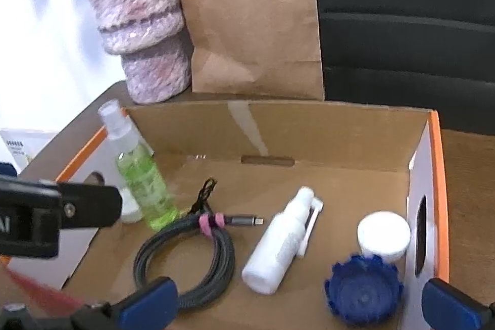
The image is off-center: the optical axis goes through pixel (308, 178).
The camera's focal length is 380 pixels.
Give the white bottle's coordinates in the camera frame, in cm, with axes x right, y down, z forward.
(-1.3, 3.7, 28.0)
